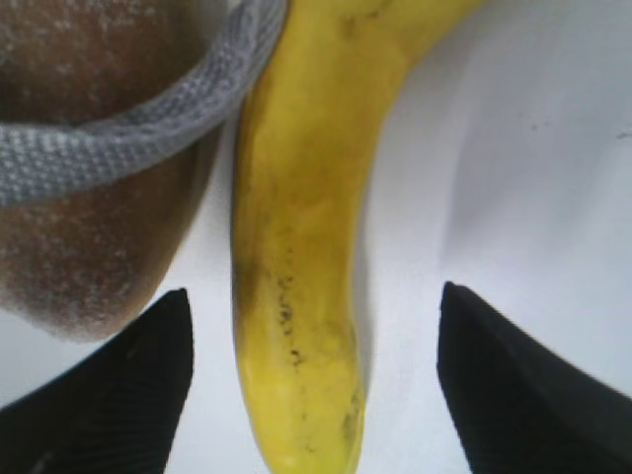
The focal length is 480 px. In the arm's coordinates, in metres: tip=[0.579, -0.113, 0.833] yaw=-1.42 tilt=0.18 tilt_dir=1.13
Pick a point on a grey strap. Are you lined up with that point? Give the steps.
Grey strap: pixel (139, 133)
Going straight down, the gripper lands at: (315, 314)
Gap right in the picture ≈ -0.024 m
Gap up in the picture ≈ 0.051 m
Picture right, in the arm's axes = (cos(yaw), sin(yaw)) = (cos(-1.42), sin(-1.42)) = (0.150, -0.989)
Picture up, in the arm's axes = (-sin(yaw), cos(yaw)) = (0.989, 0.150)
Move = gap right · picture right + gap up · picture up = -0.024 · (0.150, -0.989) + 0.051 · (0.989, 0.150) = (0.047, 0.031) m
New position = tip + move = (0.579, -0.113) + (0.047, 0.031) = (0.626, -0.082) m
Length of the move = √(0.047² + 0.031²) = 0.056 m
Lined up (within 0.02 m)? 0.056 ≥ 0.02, so no
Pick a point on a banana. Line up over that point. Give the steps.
Banana: pixel (297, 248)
Going straight down, the gripper lands at: (315, 314)
Gap right in the picture ≈ -0.004 m
Gap up in the picture ≈ 0.018 m
Picture right, in the arm's axes = (cos(yaw), sin(yaw)) = (cos(-1.42), sin(-1.42)) = (0.150, -0.989)
Picture up, in the arm's axes = (-sin(yaw), cos(yaw)) = (0.989, 0.150)
Move = gap right · picture right + gap up · picture up = -0.004 · (0.150, -0.989) + 0.018 · (0.989, 0.150) = (0.017, 0.007) m
New position = tip + move = (0.579, -0.113) + (0.017, 0.007) = (0.596, -0.106) m
Length of the move = √(0.017² + 0.007²) = 0.018 m
Lined up already (within 0.02 m)? 0.018 < 0.02, so yes
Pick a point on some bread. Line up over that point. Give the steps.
Bread: pixel (90, 218)
Going straight down, the gripper lands at: (315, 314)
Gap right in the picture ≈ -0.042 m
Gap up in the picture ≈ 0.032 m
Picture right, in the arm's axes = (cos(yaw), sin(yaw)) = (cos(-1.42), sin(-1.42)) = (0.150, -0.989)
Picture up, in the arm's axes = (-sin(yaw), cos(yaw)) = (0.989, 0.150)
Move = gap right · picture right + gap up · picture up = -0.042 · (0.150, -0.989) + 0.032 · (0.989, 0.150) = (0.025, 0.046) m
New position = tip + move = (0.579, -0.113) + (0.025, 0.046) = (0.604, -0.067) m
Length of the move = √(0.025² + 0.046²) = 0.052 m
Lined up already (within 0.02 m)? 0.052 ≥ 0.02, so no
